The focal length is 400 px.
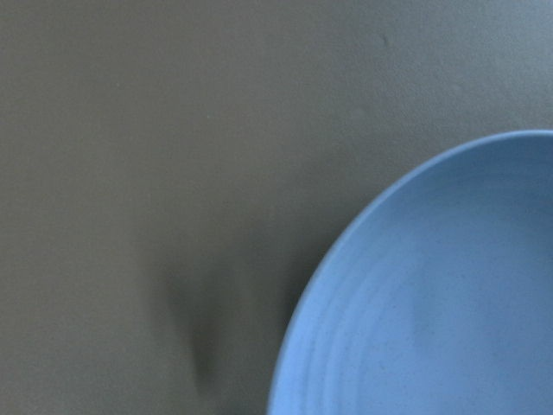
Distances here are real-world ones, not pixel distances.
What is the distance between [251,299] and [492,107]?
142mm

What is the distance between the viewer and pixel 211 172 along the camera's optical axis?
6.41 inches

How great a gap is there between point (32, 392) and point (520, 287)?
21.4cm

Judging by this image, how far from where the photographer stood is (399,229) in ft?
0.561

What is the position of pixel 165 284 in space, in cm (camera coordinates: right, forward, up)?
(-4.4, 16.1, -3.0)

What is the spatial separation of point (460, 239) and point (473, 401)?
0.250 ft

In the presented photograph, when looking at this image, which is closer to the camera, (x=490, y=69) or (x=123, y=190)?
(x=123, y=190)

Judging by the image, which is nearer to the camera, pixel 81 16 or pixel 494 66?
pixel 81 16

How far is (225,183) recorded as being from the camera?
164mm

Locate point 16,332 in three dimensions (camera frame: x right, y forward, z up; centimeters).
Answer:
(-9.7, 15.0, -4.6)

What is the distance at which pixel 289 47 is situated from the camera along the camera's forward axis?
0.168m

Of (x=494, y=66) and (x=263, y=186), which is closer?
(x=263, y=186)

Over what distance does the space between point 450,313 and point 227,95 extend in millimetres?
138

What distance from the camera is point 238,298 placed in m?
0.167

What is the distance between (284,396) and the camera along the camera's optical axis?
150mm

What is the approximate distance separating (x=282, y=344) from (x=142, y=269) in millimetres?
66

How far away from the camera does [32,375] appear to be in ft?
0.497

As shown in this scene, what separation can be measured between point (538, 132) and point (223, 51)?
0.438 feet

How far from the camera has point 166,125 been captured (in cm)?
15.9

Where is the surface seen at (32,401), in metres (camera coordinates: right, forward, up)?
(-0.093, 0.152, -0.073)

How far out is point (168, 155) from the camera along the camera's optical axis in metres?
0.159
